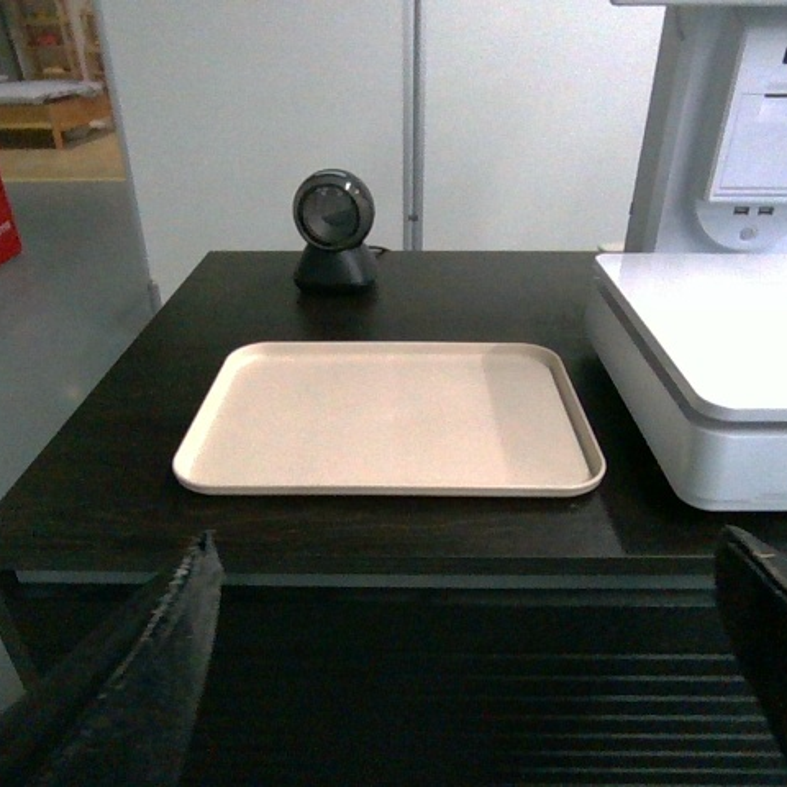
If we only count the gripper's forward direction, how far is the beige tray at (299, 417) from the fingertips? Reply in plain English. In the pointing direction, the distance still to close between the jaws and the beige tray at (299, 417) is 38.4cm.
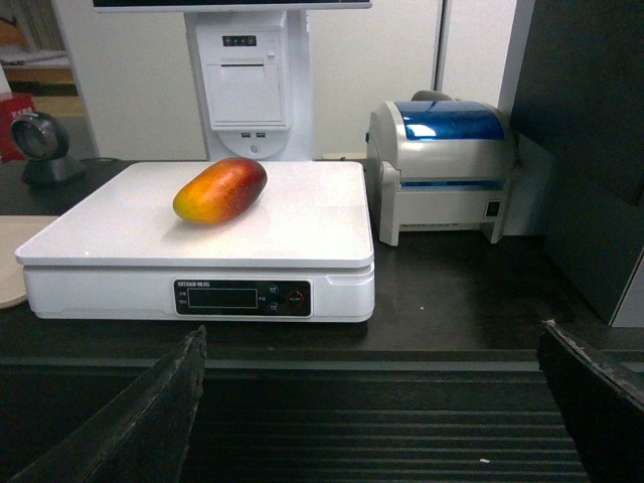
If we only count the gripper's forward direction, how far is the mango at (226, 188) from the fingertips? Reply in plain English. In the pointing direction, the distance still to close between the jaws and the mango at (226, 188) is 31.8cm.
